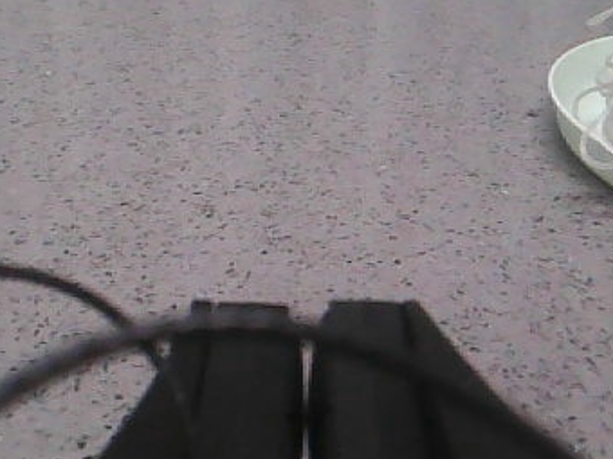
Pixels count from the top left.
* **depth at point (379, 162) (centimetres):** 33.1
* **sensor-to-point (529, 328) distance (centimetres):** 24.7
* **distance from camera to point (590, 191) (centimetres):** 31.6
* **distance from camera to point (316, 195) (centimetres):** 30.8
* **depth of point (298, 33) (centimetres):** 45.9
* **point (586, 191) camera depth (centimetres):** 31.6
